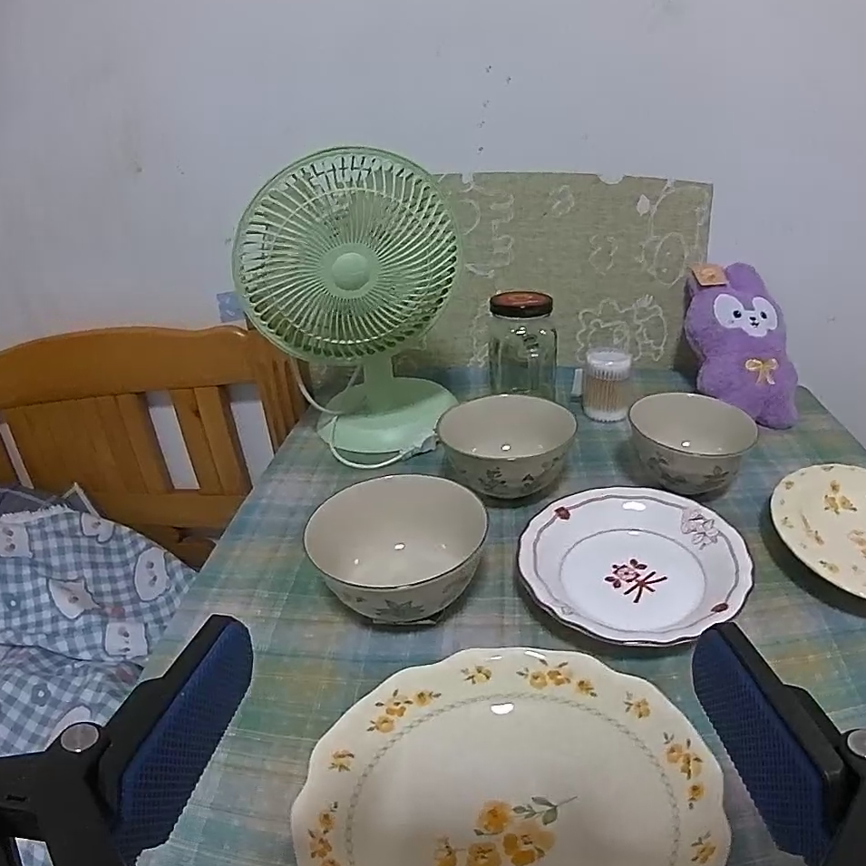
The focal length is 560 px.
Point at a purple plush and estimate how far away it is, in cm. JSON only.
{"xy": [734, 326], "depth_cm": 60.1}
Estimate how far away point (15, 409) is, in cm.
79.4
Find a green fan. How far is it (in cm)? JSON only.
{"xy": [346, 248], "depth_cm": 45.2}
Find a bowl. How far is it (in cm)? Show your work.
Position in the image: (392, 543)
Opposite edges: (305, 548), (481, 548)
Size in the image = 481 - 305 = 176 px
Actual size ≈ 11.9 cm
Distance = focal length × actual size / size in the image = 560 × 11.9 / 176 = 37.9 cm
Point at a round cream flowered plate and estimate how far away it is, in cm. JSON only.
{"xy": [512, 826], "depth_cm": 24.3}
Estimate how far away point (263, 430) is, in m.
0.817
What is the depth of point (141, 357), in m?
0.736
